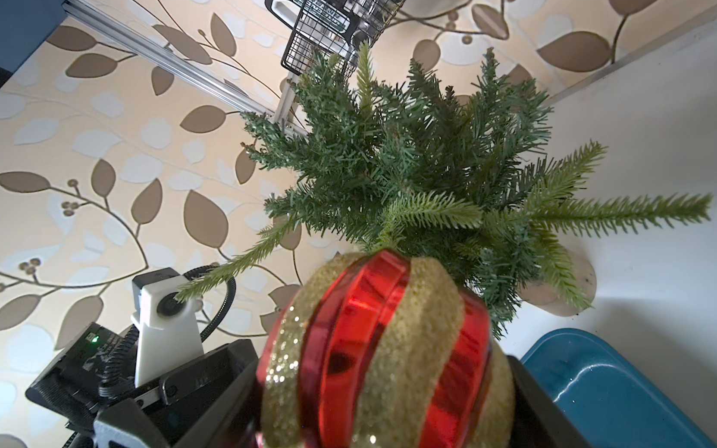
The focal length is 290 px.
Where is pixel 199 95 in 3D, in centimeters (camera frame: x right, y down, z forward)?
(-45.2, -34.6, 84.4)

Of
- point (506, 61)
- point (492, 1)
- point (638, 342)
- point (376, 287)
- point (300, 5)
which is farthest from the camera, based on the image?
point (506, 61)

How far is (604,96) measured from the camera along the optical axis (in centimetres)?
39.8

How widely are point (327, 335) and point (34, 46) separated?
1063mm

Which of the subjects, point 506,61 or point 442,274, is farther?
point 506,61

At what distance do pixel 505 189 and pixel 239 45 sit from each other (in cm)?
69.7

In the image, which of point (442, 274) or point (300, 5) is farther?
point (300, 5)

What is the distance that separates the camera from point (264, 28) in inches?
24.02

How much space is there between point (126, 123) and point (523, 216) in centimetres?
93.5

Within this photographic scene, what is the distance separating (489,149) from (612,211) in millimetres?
107

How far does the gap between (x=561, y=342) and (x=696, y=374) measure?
0.098m

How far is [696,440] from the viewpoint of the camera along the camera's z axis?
221 mm

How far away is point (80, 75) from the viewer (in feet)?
2.430

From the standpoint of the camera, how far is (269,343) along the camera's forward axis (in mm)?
77

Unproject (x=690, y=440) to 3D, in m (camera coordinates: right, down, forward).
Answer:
(0.270, 0.164, 0.225)

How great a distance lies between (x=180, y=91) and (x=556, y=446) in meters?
1.012

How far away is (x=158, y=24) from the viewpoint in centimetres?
71.2

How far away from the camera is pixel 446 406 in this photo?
0.063 metres

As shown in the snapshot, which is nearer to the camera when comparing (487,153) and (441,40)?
(487,153)

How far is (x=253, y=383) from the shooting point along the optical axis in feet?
0.252

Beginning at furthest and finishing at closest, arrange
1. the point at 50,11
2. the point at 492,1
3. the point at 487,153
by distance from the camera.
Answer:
the point at 50,11
the point at 492,1
the point at 487,153

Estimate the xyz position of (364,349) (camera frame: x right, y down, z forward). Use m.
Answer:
(0.002, 0.027, 0.067)

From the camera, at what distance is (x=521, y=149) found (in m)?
0.229
